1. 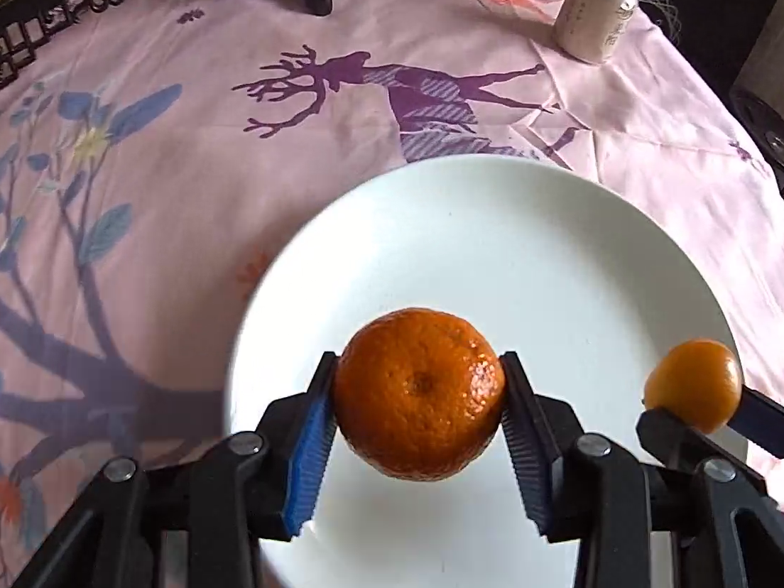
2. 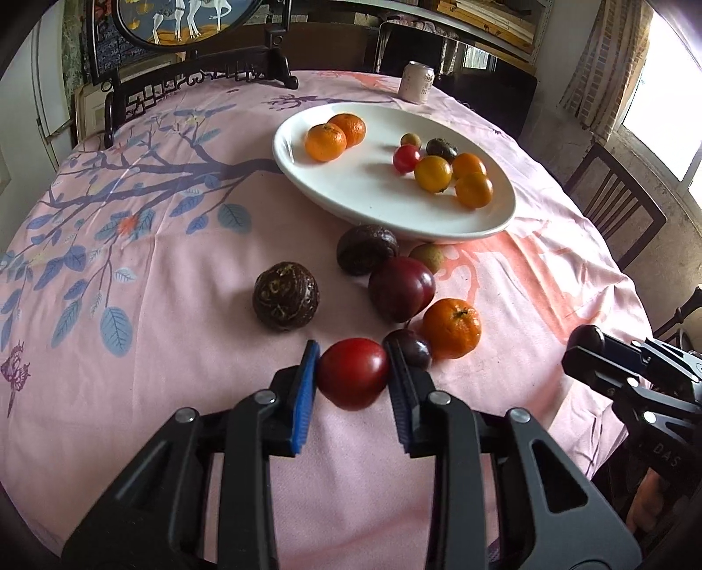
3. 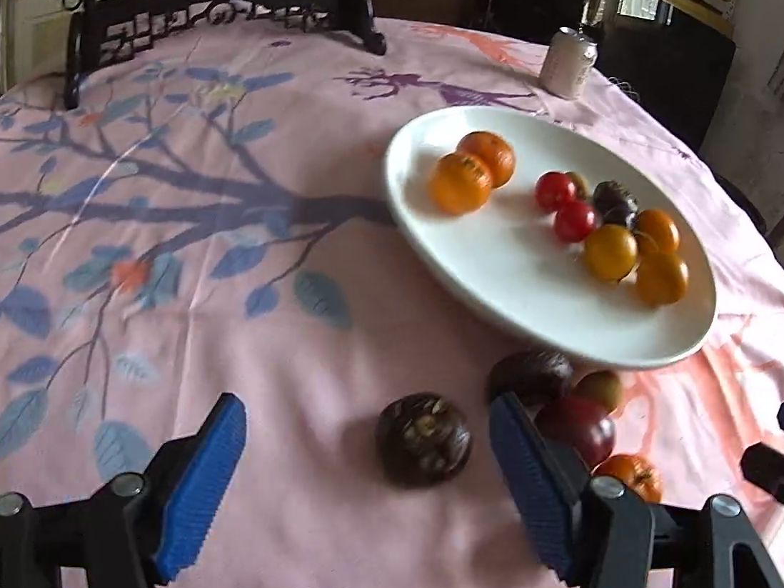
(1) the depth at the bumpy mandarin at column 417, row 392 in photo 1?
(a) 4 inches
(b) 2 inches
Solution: a
